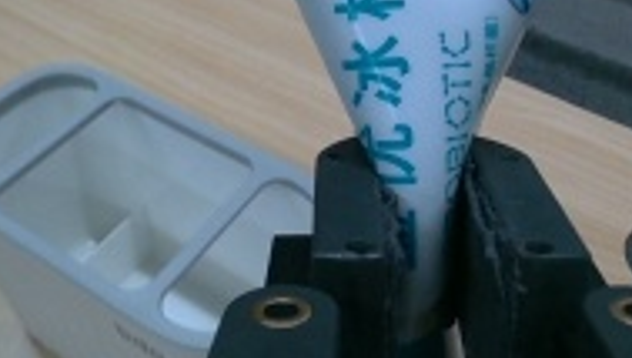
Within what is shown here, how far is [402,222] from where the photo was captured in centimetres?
9.2

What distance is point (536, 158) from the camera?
16.73 inches

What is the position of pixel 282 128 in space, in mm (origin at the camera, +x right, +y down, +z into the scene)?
(-19, -30, 439)

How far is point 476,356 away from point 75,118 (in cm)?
23.3

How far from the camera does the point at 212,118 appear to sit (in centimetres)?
44.5

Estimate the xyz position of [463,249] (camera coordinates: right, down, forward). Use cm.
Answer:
(1.9, 0.9, 9.3)

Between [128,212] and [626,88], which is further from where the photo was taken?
[626,88]

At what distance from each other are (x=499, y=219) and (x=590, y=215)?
0.34m

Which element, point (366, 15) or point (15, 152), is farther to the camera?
point (15, 152)

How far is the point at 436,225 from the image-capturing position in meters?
0.09

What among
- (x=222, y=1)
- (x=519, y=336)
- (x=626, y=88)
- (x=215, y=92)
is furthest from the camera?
(x=626, y=88)

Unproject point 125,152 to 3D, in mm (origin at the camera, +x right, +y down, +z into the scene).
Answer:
(-79, -11, 307)

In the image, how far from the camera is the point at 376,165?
9.1cm

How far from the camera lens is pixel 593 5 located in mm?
1539

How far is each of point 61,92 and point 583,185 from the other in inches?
11.11

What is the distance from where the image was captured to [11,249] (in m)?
0.26

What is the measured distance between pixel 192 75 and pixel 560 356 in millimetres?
417

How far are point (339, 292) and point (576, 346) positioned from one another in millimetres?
24

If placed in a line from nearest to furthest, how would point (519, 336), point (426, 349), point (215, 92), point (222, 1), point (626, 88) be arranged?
point (519, 336)
point (426, 349)
point (215, 92)
point (222, 1)
point (626, 88)

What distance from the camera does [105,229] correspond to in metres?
0.34

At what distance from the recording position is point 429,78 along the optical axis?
8.5cm

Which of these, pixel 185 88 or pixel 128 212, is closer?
pixel 128 212

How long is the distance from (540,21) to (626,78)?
0.22 metres
